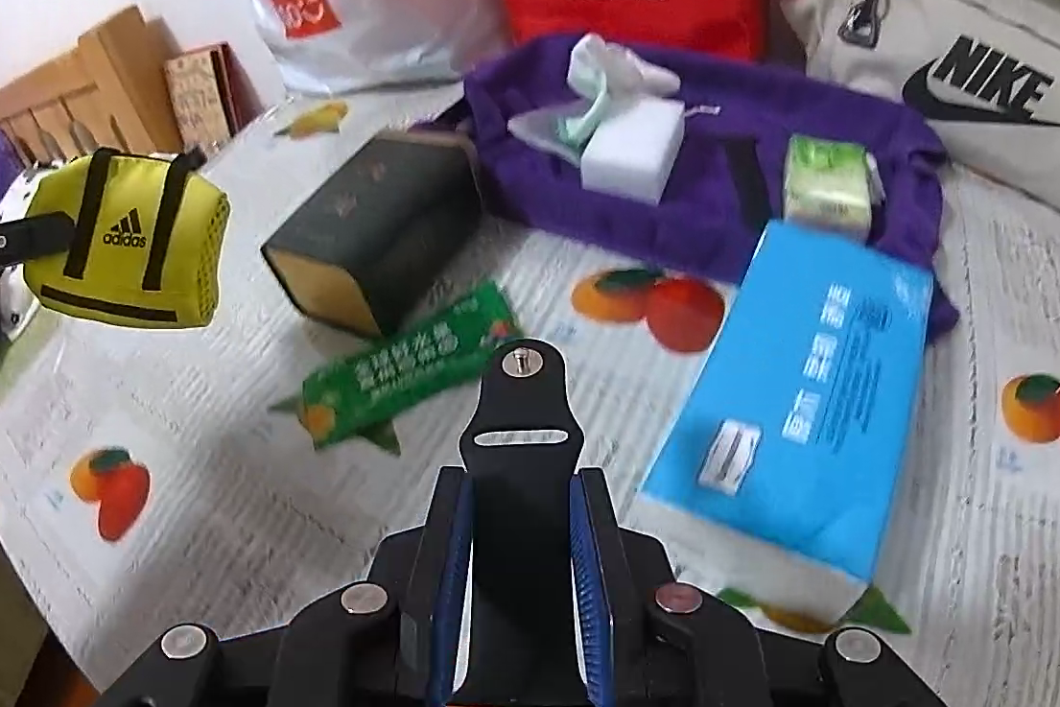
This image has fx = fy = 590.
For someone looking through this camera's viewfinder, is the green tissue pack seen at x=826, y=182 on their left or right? Right.
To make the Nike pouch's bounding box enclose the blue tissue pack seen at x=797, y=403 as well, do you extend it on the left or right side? Left.
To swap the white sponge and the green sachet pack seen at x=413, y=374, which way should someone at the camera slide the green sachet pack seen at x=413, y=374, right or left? Right.
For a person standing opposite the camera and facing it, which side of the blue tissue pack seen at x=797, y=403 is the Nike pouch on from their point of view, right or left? Left.
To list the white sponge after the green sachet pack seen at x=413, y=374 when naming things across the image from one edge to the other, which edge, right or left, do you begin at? Left.
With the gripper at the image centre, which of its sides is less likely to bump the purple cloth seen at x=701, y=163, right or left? Left.
